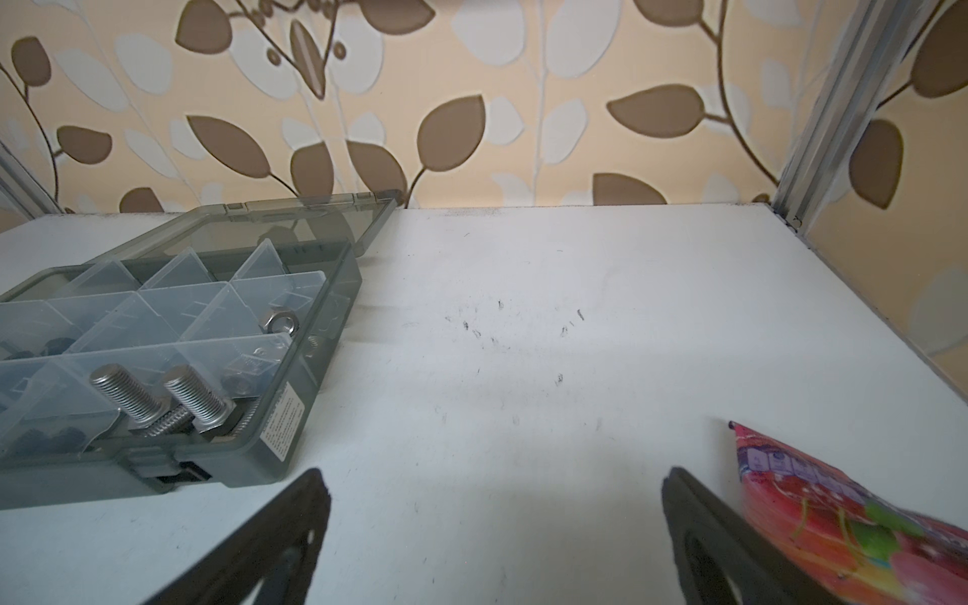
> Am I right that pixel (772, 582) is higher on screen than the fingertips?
No.
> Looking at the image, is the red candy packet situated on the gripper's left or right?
Right.
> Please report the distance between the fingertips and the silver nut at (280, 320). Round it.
About 24cm.
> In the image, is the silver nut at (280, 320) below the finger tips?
No.
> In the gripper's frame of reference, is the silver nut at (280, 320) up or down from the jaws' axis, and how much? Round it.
Down by 5cm.
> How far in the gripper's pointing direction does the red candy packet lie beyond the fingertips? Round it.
About 1cm.
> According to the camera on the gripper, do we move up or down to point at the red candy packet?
Down.
